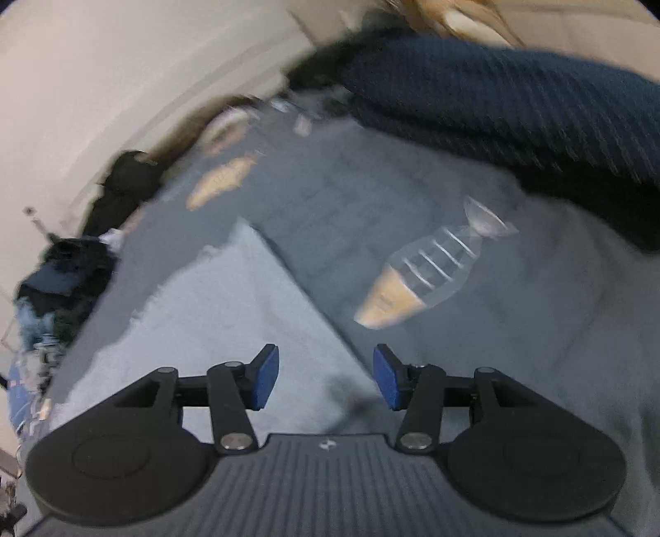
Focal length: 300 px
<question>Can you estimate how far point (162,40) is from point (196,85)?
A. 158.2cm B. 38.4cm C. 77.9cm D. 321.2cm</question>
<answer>B</answer>
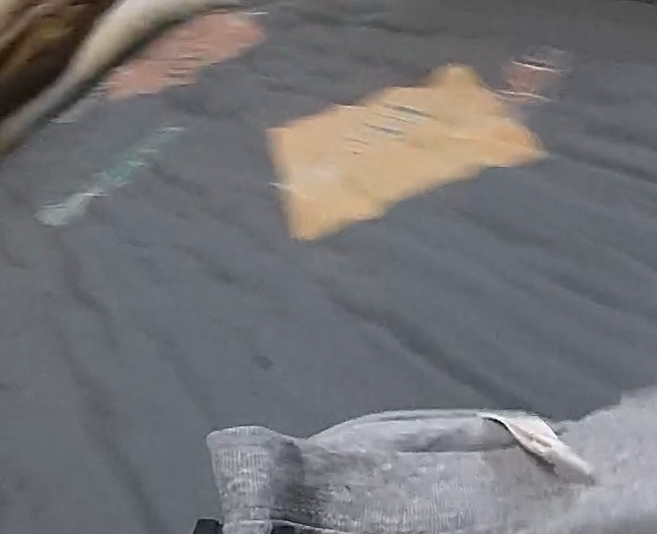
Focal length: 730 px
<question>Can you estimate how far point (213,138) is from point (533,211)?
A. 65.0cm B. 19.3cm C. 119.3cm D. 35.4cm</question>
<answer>D</answer>
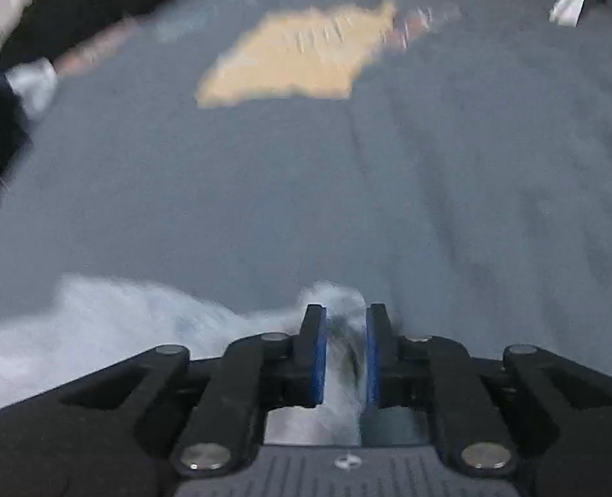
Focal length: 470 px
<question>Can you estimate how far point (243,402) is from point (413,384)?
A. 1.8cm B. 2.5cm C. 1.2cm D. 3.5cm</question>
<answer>D</answer>
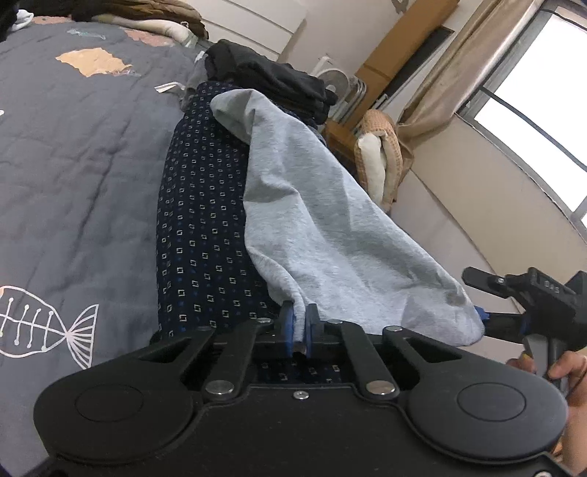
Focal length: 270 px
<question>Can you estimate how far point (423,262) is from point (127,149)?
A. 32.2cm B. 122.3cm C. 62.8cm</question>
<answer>A</answer>
